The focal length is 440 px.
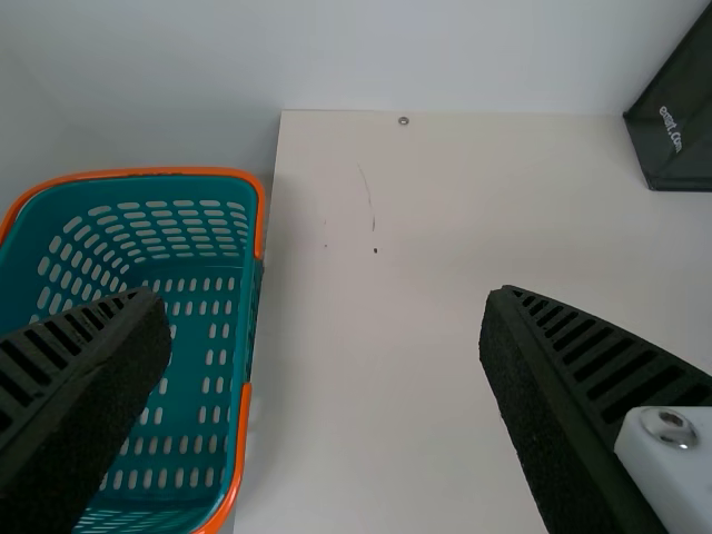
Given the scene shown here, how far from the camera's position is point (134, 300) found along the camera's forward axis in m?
0.102

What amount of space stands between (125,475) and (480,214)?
1.720ft

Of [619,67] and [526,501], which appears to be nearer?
[526,501]

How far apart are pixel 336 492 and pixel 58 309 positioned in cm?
36.8

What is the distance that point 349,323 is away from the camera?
0.463 metres

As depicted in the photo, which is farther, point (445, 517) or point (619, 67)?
point (619, 67)

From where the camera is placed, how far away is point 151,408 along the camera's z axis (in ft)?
1.789

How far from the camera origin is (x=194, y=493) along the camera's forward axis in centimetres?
49.8

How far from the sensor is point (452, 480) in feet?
1.297

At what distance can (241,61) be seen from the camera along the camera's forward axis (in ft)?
1.740

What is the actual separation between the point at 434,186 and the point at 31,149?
522 millimetres

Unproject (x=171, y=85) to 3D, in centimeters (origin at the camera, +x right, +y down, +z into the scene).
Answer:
(-23.9, -22.7, 55.9)

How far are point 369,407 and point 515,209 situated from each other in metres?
0.295

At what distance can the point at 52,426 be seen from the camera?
2.72 inches

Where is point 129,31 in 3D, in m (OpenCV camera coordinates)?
(-0.261, -0.263, 0.494)

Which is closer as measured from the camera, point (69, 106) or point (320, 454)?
point (320, 454)

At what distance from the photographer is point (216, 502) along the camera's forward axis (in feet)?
1.040

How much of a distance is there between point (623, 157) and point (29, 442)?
0.668 meters

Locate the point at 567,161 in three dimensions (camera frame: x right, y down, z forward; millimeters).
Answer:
(278, -129, 566)

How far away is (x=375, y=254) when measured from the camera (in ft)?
1.642

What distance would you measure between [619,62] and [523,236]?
0.825 ft
